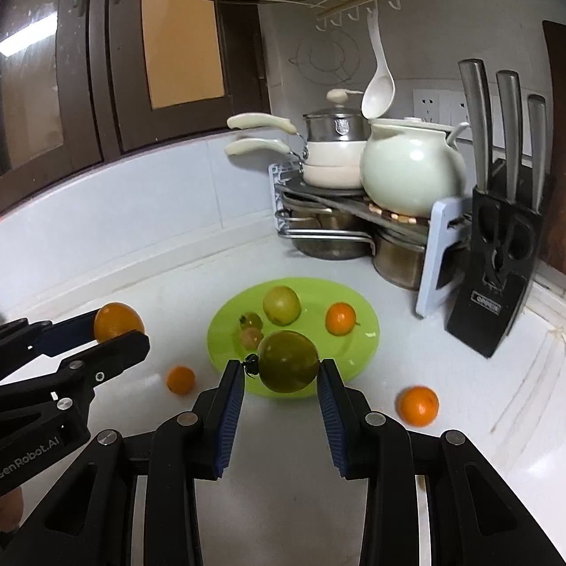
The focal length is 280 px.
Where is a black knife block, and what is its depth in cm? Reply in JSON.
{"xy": [505, 241], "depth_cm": 20.0}
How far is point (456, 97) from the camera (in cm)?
30.6
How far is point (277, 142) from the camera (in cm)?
46.3
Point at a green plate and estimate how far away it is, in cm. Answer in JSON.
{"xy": [352, 351], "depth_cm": 30.6}
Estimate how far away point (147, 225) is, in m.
0.500
